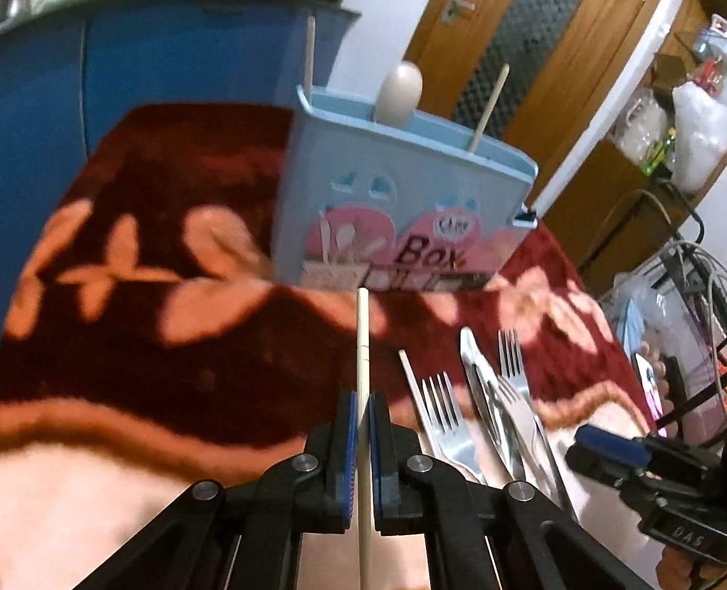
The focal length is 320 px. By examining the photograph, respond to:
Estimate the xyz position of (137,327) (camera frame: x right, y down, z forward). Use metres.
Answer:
(-0.123, 0.016, 0.145)

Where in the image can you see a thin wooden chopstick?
(363, 345)

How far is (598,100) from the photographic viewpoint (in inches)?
37.75

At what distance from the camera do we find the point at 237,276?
8.35 inches

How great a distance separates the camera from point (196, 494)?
0.198 feet

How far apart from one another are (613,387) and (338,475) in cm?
31.5

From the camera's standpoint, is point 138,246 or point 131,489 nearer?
point 131,489

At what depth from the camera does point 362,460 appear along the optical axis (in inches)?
3.83

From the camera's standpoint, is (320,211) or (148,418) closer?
(148,418)

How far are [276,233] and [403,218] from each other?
0.081 meters

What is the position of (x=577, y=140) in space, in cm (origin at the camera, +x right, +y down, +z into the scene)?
(97.4, -73.0, 113.0)

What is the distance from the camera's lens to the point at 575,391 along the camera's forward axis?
0.730 ft

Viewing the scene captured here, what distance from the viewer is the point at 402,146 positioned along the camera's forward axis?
14.5 cm

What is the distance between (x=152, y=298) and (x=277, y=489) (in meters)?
0.143

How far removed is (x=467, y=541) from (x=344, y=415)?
58mm

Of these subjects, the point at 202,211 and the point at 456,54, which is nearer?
the point at 202,211

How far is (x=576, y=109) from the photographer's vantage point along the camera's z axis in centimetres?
103.6

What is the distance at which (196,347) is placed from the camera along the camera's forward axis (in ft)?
0.499
